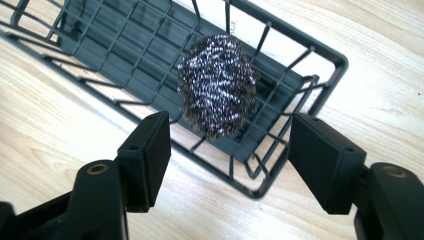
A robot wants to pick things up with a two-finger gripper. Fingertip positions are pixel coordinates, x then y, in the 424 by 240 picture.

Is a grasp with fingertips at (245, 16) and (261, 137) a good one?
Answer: No

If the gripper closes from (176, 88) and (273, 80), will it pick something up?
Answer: No

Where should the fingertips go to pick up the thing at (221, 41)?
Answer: [[214, 20], [227, 140]]

